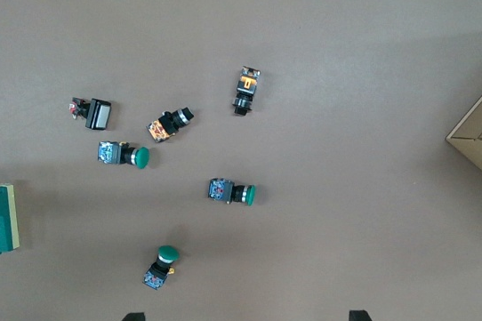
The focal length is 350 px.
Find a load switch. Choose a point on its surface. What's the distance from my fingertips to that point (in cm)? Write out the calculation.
Where the fingertips would meet: at (248, 316), depth ~ 16.4 cm
Load switch: at (1, 220), depth ~ 60.4 cm
Forward = object depth - fingertip depth = 60.4 - 16.4 = 44.0 cm
Right of the fingertips ~ -46.7 cm
Down from the fingertips ~ -0.9 cm
Total distance = sqrt(forward**2 + right**2 + down**2) = sqrt(44.0**2 + (-46.7)**2 + (-0.9)**2) = 64.2 cm
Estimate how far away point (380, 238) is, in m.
0.642
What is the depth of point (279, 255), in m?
0.649
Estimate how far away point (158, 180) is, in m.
0.624
